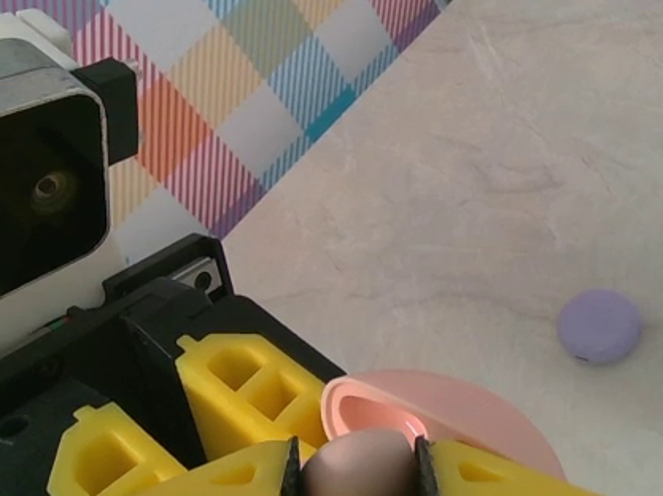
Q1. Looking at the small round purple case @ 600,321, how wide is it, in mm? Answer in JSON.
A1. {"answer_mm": 47}

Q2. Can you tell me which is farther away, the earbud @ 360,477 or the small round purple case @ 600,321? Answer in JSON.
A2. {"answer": "small round purple case"}

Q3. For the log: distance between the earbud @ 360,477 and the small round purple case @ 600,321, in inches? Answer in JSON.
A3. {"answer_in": 13.5}

